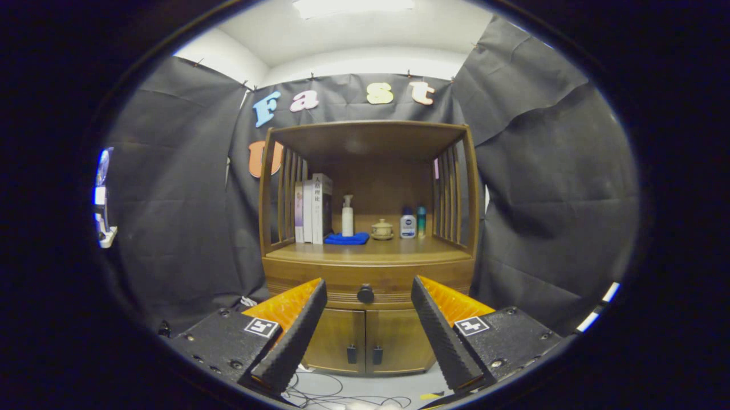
- camera depth of the cabinet at (342, 340): 15 in
- the surface at (244, 148) camera range: 40 in
- 3D distance between the surface at (408, 286) and the cabinet at (342, 340): 11 in
- sensor-to-surface at (408, 286) distance: 15 in
- viewer distance to the surface at (363, 291): 14 in
- the surface at (443, 329)–the surface at (251, 209) distance: 50 in
- the surface at (409, 222) or the surface at (251, 209) in front: The surface at (409, 222)
- the surface at (443, 329) depth estimate: 3 in
